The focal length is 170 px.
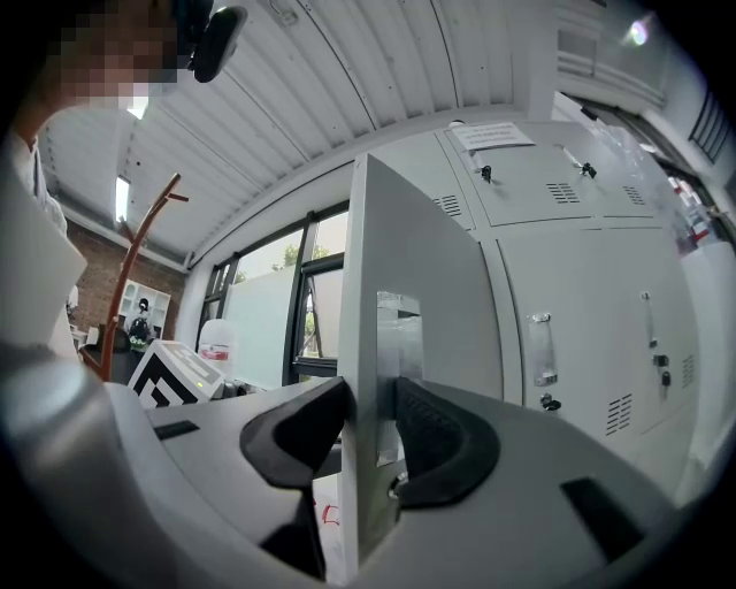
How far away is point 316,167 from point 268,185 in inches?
29.98

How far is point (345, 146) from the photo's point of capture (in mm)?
1262

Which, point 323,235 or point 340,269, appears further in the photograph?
point 323,235

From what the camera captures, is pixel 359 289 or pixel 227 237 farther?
pixel 227 237

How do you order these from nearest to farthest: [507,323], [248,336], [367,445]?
1. [367,445]
2. [507,323]
3. [248,336]

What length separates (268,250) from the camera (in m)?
2.05

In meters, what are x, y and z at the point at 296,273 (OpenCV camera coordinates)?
(-0.671, -0.172, 1.486)

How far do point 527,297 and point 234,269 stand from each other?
3193 mm

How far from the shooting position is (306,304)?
57.50 inches

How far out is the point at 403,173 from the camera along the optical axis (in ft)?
1.38

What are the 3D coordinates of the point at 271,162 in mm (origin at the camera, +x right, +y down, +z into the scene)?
(-1013, -1330, 1395)

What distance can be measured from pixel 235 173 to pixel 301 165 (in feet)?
2.60

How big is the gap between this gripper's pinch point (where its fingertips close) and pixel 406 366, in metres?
0.03

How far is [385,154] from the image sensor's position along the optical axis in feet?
1.58

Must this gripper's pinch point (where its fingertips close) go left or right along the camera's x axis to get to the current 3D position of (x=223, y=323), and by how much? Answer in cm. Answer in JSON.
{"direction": "left", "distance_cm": 99.1}

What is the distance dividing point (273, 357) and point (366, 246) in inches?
66.81

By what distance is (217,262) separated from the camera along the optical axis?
2619 mm

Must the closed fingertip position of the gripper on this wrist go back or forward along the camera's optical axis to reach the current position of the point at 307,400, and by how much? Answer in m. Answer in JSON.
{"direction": "back", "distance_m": 0.036}

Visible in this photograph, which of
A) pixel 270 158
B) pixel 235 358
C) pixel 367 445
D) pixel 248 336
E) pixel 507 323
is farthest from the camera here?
pixel 248 336

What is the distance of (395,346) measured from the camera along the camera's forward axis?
112 millimetres

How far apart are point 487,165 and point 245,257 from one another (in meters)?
2.98

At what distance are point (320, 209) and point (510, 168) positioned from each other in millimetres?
1787

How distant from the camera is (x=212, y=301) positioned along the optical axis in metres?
2.41

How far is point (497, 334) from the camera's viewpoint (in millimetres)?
229

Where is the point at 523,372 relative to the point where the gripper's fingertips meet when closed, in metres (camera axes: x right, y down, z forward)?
(0.236, 0.067, 0.090)

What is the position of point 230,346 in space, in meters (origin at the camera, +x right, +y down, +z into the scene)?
(-0.939, 0.365, 0.951)

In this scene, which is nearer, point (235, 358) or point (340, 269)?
point (235, 358)
